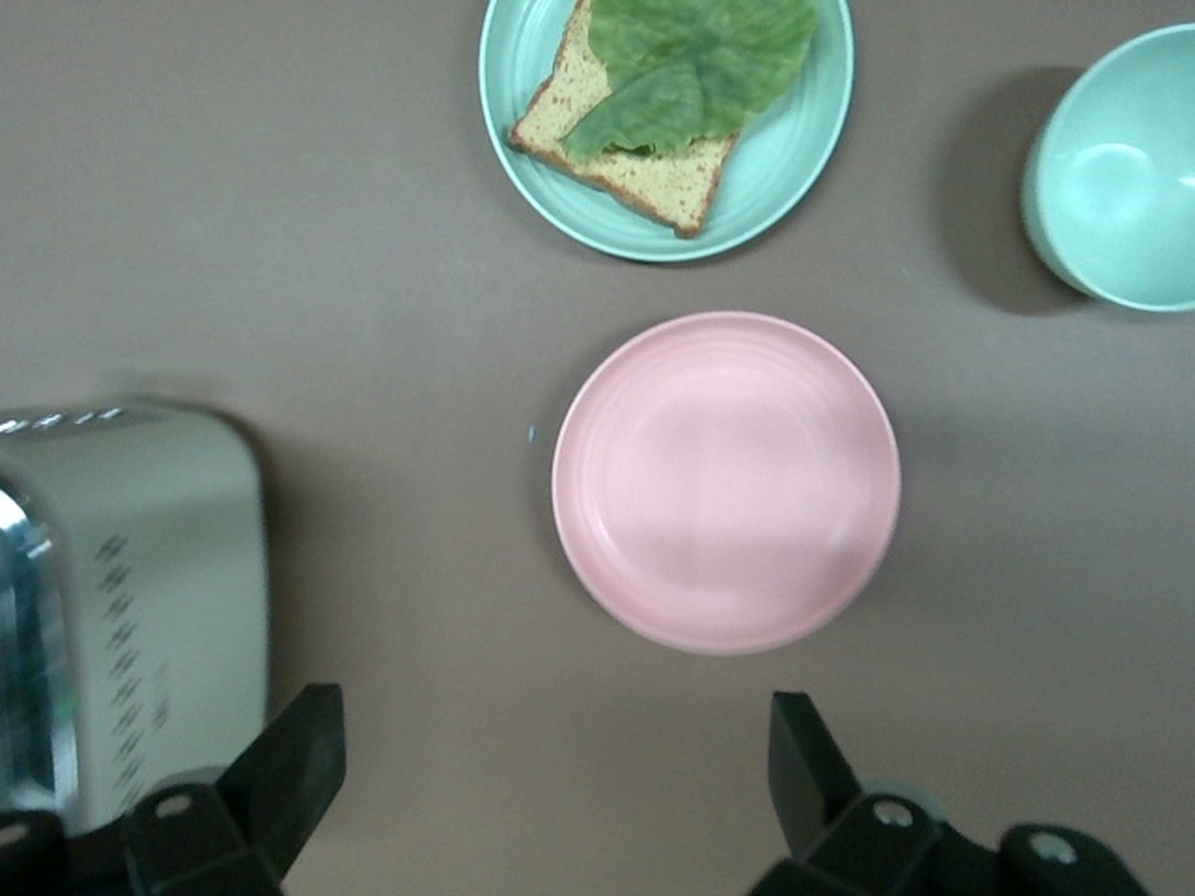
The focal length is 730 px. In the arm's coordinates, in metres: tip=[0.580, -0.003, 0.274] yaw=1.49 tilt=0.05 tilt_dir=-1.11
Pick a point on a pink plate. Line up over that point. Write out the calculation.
Pink plate: at (729, 465)
Where the gripper would land: (605, 506)
Error right in the image ≈ 0.075 m
Error up in the image ≈ 0.024 m
Image right, in the arm's axes = (cos(yaw), sin(yaw)) = (cos(1.49), sin(1.49)) = (0.081, 0.997)
Image up, in the arm's axes = (-sin(yaw), cos(yaw)) = (-0.997, 0.081)
Move = error right * image right + error up * image up = 0.075 * (0.081, 0.997) + 0.024 * (-0.997, 0.081) = (-0.018, 0.077) m
New position = tip + move = (0.580, -0.003) + (-0.018, 0.077) = (0.562, 0.074) m
Length of the move = sqrt((-0.018)^2 + 0.077^2) = 0.079 m
Lined up to begin with (within 0.02 m)? 0.079 >= 0.02, so no
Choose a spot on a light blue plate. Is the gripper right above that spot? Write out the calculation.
Light blue plate: at (781, 154)
Where the gripper would land: (605, 506)
Error right in the image ≈ 0.102 m
Error up in the image ≈ 0.202 m
Image right, in the arm's axes = (cos(yaw), sin(yaw)) = (cos(1.49), sin(1.49)) = (0.081, 0.997)
Image up, in the arm's axes = (-sin(yaw), cos(yaw)) = (-0.997, 0.081)
Move = error right * image right + error up * image up = 0.102 * (0.081, 0.997) + 0.202 * (-0.997, 0.081) = (-0.193, 0.118) m
New position = tip + move = (0.580, -0.003) + (-0.193, 0.118) = (0.387, 0.115) m
Length of the move = sqrt((-0.193)^2 + 0.118^2) = 0.226 m
Lined up (within 0.02 m)? 0.226 >= 0.02, so no
